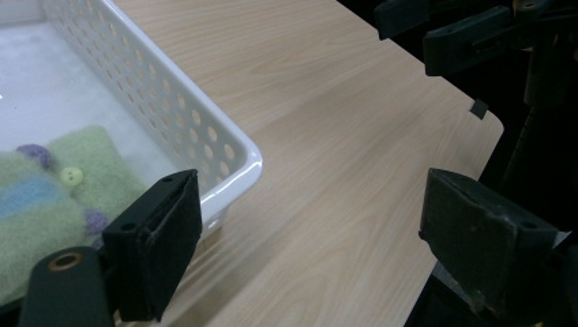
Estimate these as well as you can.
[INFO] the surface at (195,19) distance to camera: 0.348 metres
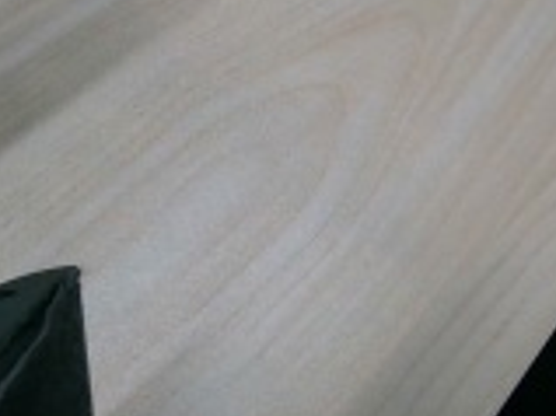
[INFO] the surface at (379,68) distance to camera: 0.163 metres
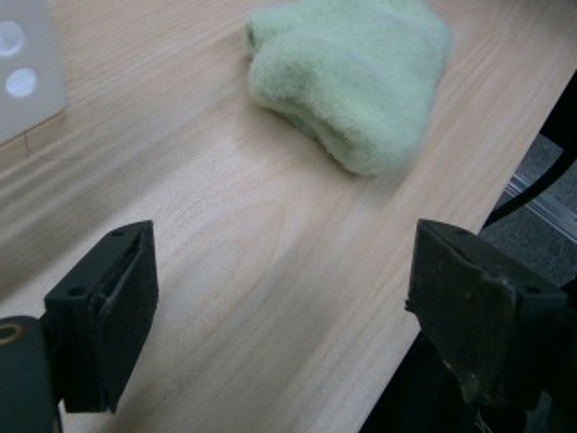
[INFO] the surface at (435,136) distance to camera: 0.180 metres
